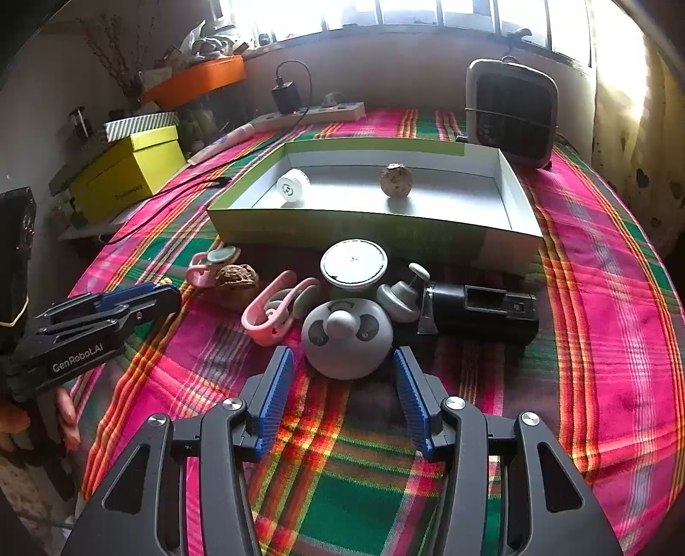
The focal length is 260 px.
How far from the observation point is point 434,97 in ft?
1.514

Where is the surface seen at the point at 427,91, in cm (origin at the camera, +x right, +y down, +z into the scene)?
(19.8, -44.7, 45.5)

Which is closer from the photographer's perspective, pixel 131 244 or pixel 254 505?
pixel 254 505

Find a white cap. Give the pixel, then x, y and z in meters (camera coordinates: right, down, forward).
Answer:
(292, 187), at (-0.043, -0.089, 0.221)

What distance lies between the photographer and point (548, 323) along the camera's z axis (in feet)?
0.400

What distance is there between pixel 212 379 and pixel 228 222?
0.118m

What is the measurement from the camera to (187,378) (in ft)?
0.439

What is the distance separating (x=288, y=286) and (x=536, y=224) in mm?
160

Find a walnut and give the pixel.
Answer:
(236, 280)

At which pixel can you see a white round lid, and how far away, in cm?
[354, 262], 13.2 cm

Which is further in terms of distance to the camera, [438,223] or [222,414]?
[438,223]

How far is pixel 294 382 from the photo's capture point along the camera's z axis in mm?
126

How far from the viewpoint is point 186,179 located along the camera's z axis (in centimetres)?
36.6

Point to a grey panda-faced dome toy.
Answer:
[346, 337]

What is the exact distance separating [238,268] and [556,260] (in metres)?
0.226

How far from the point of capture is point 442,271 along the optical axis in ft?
0.518

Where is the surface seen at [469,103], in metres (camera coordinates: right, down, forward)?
(0.155, -0.220, 0.231)

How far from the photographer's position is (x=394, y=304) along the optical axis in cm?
12.6

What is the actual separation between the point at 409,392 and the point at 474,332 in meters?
0.055

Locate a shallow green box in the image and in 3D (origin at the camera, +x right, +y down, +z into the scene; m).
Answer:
(364, 231), at (0.015, -0.034, 0.160)

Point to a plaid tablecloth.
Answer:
(600, 299)

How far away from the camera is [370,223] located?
0.155 metres

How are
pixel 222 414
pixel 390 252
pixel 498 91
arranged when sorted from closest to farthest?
pixel 222 414 → pixel 390 252 → pixel 498 91
